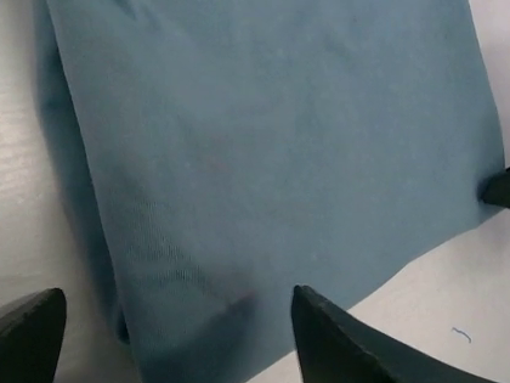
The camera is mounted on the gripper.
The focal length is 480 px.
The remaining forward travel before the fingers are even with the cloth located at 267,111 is 7.5 cm.
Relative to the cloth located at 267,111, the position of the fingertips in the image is lower.
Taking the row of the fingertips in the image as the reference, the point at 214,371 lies below it.
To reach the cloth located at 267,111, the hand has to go right.
